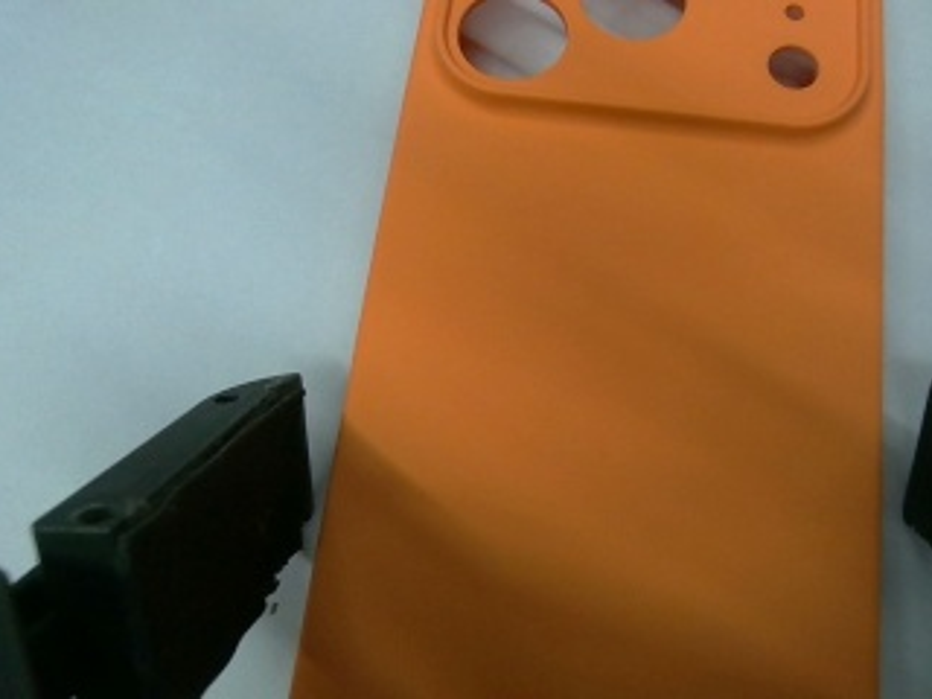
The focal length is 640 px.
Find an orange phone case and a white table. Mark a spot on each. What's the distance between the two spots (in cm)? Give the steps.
Orange phone case: at (613, 380), depth ≈ 8.1 cm
White table: at (132, 187), depth ≈ 10.8 cm
Difference in the image plane ≈ 8.5 cm
Depth difference = 10.8 - 8.1 = 2.7 cm
Distance = √(difference in the image plane² + depth difference²) = √(8.5² + 2.7²) = 8.9 cm
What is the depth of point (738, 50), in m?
0.100
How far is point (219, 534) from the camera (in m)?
0.065
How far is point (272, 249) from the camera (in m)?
0.105
